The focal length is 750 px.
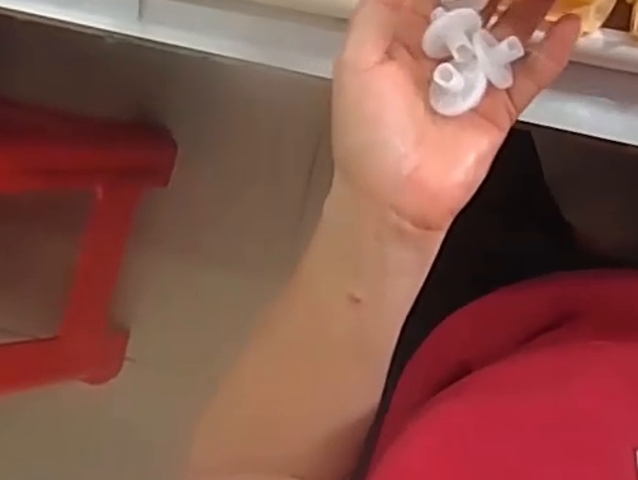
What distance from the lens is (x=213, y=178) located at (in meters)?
1.307

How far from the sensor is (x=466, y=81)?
31.7 cm

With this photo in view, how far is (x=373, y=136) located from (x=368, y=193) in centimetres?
2.4

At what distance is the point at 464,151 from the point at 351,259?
0.068 m

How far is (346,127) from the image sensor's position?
12.37 inches

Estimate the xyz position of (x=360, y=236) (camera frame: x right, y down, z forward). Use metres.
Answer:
(0.019, -0.003, 0.325)

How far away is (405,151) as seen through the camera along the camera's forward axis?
31.2 centimetres

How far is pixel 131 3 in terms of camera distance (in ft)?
1.379

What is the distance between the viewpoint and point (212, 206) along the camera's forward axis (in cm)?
133.0

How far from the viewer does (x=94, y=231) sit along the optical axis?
1138 mm

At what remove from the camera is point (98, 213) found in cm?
112.6

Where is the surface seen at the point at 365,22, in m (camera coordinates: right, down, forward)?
(0.020, -0.092, 0.308)

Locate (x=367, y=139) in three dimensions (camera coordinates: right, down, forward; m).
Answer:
(0.021, -0.043, 0.310)

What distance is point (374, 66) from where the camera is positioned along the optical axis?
1.013 ft
